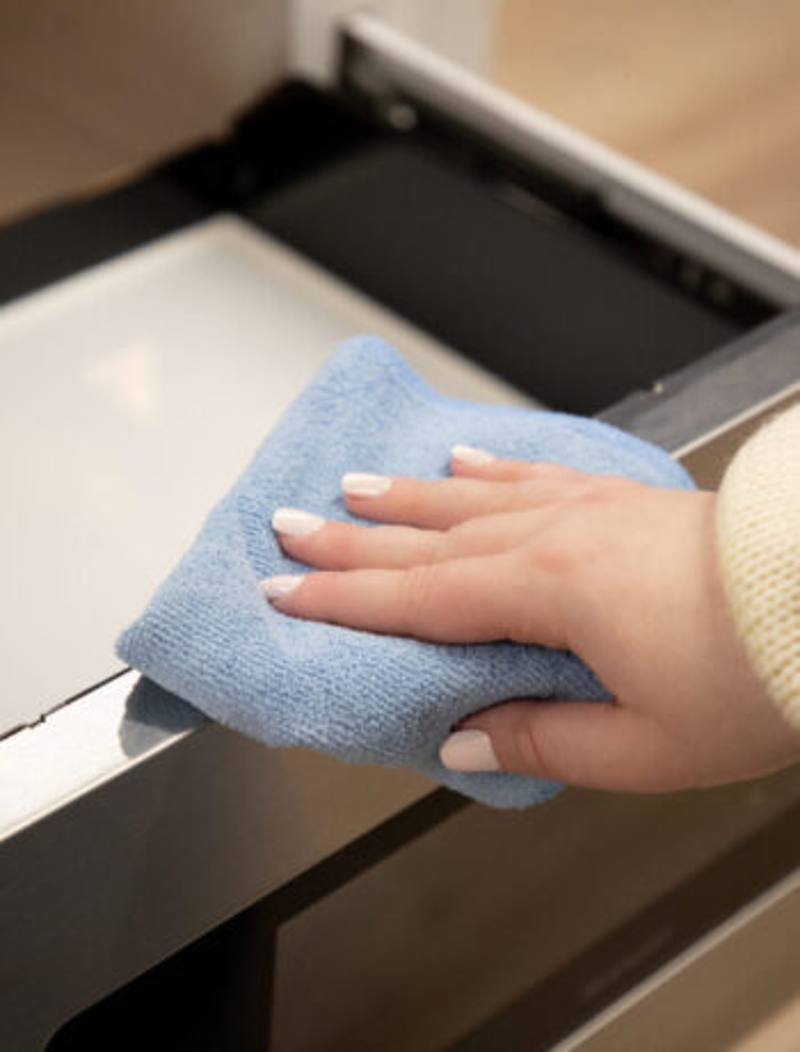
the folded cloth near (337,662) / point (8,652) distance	24.3 cm
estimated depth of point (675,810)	73.7 cm
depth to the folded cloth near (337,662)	55.9 cm
